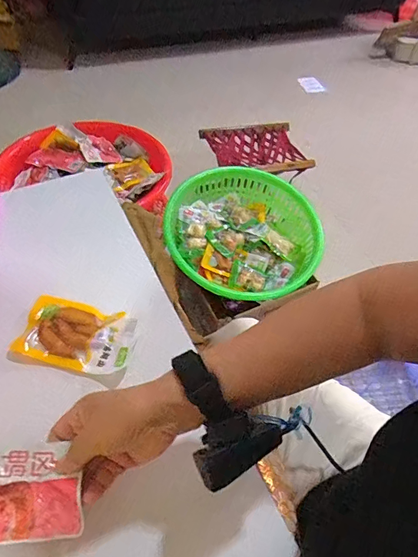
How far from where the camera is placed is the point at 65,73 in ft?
6.11

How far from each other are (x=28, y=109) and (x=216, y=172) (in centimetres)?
140.3

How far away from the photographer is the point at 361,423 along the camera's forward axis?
1.660ft

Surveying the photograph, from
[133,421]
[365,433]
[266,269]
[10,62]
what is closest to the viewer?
[133,421]

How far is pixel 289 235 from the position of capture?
960 mm

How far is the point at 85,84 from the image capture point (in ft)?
6.35

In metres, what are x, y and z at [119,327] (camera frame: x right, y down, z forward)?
(-0.105, 0.058, 0.473)

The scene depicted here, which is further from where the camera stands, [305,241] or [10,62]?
[10,62]

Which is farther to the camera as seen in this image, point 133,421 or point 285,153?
point 285,153

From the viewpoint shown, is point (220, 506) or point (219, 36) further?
point (219, 36)

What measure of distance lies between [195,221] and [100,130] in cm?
32.1

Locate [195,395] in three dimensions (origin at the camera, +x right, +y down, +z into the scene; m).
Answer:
(-0.011, 0.095, 0.327)

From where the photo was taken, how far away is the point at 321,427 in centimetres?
49.1

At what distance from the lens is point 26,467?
340 mm

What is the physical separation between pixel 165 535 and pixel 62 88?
2019 millimetres

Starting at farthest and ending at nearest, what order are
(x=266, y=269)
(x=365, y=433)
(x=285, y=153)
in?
(x=285, y=153) > (x=266, y=269) > (x=365, y=433)

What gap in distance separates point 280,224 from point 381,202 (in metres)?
0.99

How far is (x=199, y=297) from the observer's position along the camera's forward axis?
90.7cm

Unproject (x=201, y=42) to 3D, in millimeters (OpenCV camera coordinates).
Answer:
(-49, -1455, 2487)

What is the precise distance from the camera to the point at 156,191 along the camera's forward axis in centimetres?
85.6

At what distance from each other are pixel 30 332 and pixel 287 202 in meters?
0.68

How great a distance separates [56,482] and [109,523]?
65 mm

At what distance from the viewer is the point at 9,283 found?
50.6cm
